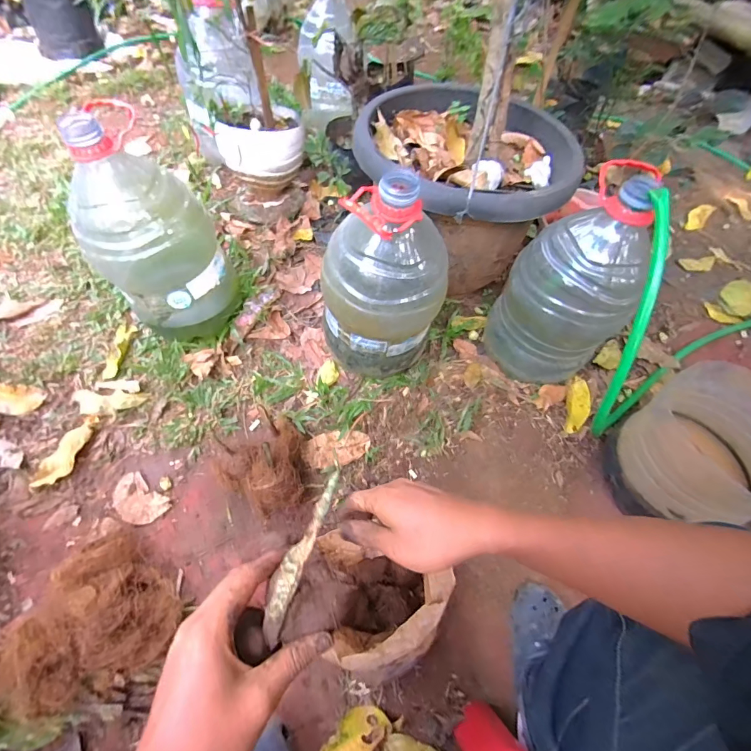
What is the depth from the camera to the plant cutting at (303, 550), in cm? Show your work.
Opposite edges: (336, 464), (266, 645)
Actual size parallel to the image plane ≈ 14.8 cm
Size in pixels = √((336 − 266)² + (645 − 464)²) = 194 px
Focal length ≈ 380 px
Distance from the camera = focal length × actual size / size in pixels = 380 × 14.8 / 194 = 29.0 cm
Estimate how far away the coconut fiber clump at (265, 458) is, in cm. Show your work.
Opposite edges: (265, 412), (265, 518)
Actual size parallel to the image plane ≈ 20.4 cm
Size in pixels = 518 − 412 = 106 px
Distance from the camera = focal length × actual size / size in pixels = 380 × 20.4 / 106 = 73.1 cm
